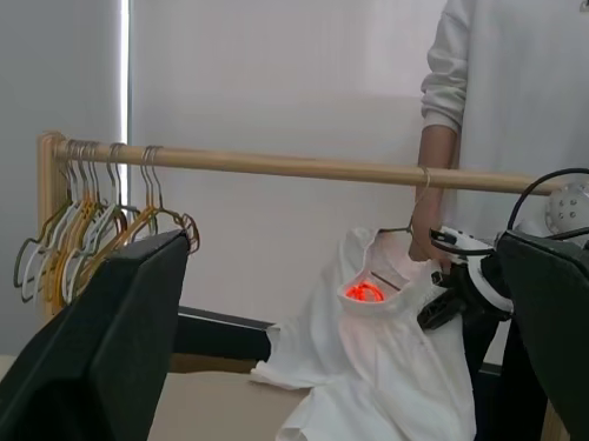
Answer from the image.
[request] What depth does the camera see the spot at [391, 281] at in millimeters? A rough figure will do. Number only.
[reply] 659
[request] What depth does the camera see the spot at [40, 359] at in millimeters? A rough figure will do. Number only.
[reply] 62
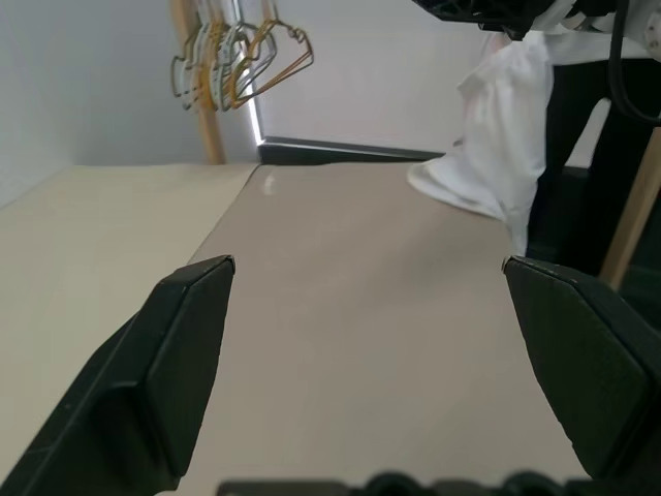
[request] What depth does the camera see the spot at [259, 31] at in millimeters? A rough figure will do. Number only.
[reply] 668
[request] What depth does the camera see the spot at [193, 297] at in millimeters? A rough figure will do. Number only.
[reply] 76
